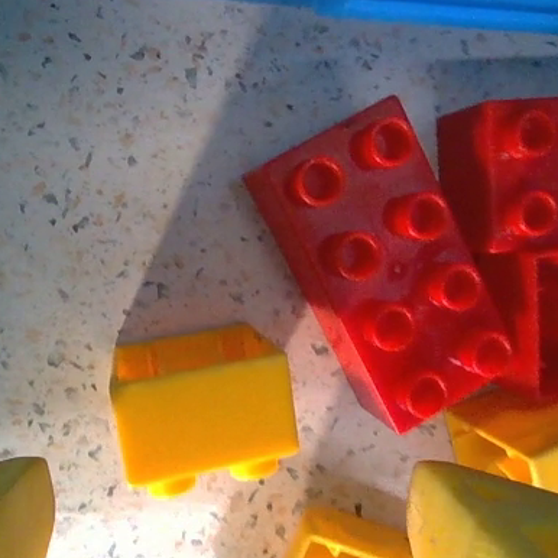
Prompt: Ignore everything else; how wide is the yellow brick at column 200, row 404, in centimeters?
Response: 3.1 centimetres

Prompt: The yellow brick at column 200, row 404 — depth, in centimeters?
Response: 9.7 centimetres

